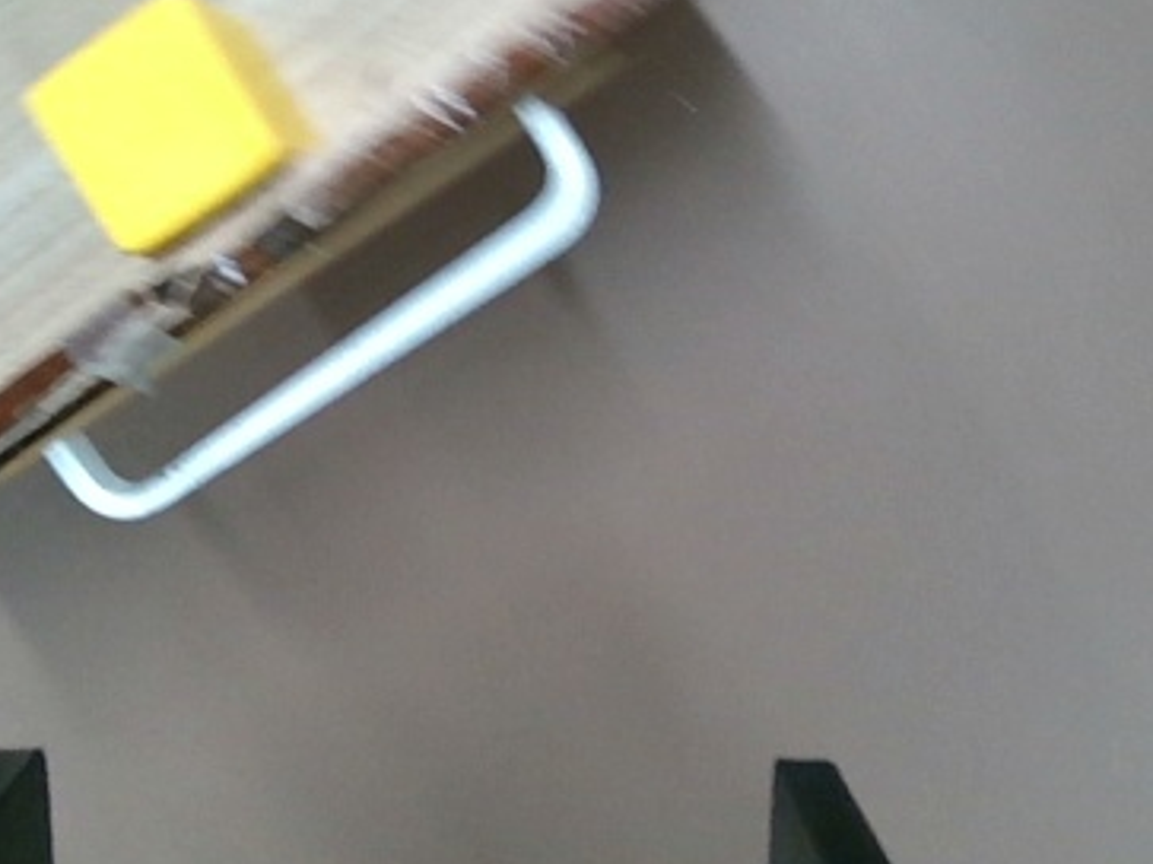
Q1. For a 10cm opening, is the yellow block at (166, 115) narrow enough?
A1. yes

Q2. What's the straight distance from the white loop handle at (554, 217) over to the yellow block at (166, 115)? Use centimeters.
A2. 10.3cm

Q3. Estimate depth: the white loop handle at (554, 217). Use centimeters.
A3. 33.0cm

